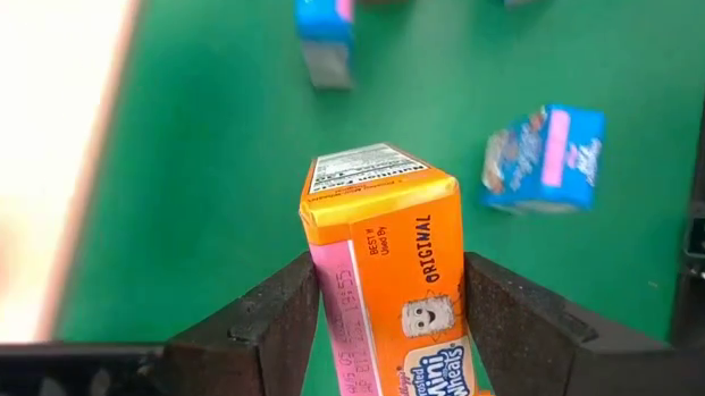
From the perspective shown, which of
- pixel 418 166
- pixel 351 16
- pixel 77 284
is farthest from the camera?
pixel 77 284

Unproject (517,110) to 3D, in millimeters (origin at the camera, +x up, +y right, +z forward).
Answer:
(93, 175, 388)

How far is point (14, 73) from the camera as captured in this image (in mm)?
375

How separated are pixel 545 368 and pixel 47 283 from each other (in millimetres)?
452

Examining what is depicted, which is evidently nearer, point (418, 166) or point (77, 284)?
point (418, 166)

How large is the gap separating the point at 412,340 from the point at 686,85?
48.5 centimetres

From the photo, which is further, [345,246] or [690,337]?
[690,337]

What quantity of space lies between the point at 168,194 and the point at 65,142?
11.7cm

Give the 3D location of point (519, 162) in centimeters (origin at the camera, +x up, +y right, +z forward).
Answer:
(2.9, 13.8, 30.2)

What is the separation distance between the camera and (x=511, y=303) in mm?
75

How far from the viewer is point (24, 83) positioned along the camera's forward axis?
374mm

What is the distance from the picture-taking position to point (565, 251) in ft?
1.246

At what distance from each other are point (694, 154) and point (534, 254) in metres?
0.209

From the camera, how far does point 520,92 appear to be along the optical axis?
39.0 cm

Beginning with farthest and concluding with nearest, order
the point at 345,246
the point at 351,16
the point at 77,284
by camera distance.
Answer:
the point at 77,284
the point at 351,16
the point at 345,246

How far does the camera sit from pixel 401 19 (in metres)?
0.390

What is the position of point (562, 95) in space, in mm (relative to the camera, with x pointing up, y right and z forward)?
(110, 226, 391)

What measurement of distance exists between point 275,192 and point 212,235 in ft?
0.248

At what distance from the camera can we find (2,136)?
1.216ft

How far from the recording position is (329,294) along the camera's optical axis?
0.315ft

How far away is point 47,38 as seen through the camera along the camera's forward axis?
37.8cm

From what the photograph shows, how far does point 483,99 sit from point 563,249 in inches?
7.04
